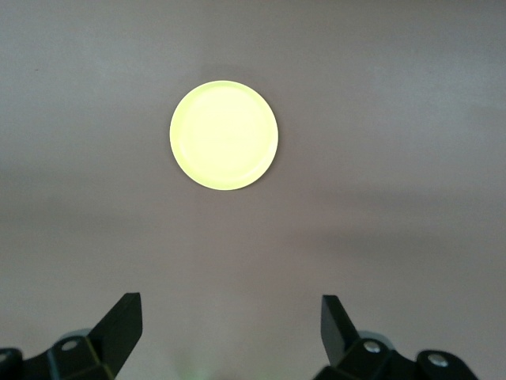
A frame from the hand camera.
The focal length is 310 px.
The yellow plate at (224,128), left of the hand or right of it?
left
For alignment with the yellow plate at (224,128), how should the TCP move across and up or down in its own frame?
left 4.0 cm, then up 12.5 cm
